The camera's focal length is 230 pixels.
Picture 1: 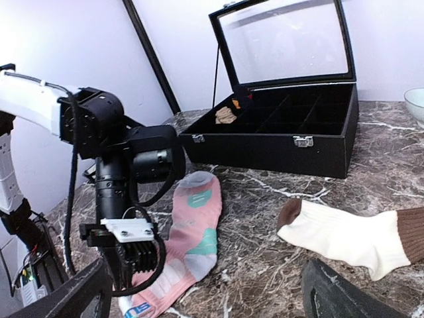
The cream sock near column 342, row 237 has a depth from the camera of 22.7 cm.
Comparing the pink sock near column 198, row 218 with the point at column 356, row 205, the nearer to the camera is the point at column 356, row 205.
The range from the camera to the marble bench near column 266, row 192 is 35.8 cm.
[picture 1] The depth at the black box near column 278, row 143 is 35.2 cm.
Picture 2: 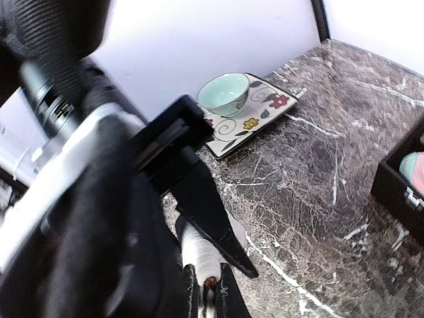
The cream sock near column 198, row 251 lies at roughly 9.8 cm from the camera.
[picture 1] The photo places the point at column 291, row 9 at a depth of 42.7 cm.
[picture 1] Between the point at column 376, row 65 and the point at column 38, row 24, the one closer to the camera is the point at column 376, row 65.
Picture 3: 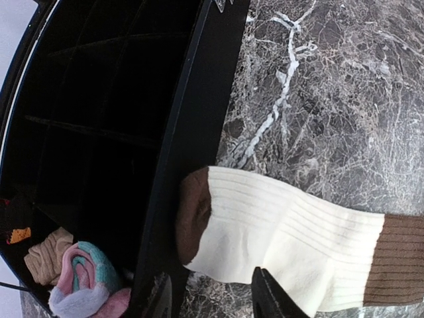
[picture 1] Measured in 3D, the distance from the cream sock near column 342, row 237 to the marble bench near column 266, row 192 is 15.1 cm.
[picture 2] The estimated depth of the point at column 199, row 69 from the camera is 53.5 cm.
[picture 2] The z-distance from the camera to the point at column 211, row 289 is 7.6 cm.
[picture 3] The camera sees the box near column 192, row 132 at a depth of 13.6 cm.
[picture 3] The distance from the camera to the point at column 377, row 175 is 13.9 cm.
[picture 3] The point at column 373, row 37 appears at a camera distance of 14.7 cm.
